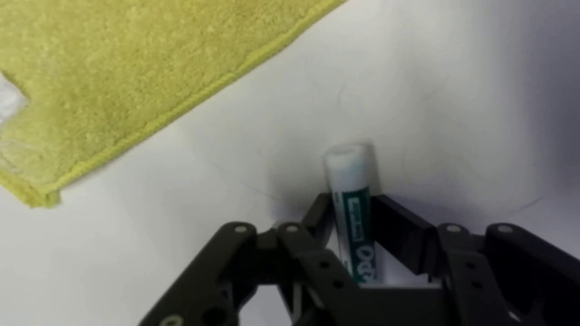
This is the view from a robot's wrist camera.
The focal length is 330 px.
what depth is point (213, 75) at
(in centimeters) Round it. 15 cm
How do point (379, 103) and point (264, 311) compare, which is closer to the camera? point (264, 311)
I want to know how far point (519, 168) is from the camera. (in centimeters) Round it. 16 cm
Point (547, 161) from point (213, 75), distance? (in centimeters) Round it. 16 cm
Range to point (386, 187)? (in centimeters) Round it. 17 cm
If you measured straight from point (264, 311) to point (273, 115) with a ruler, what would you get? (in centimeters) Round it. 9 cm
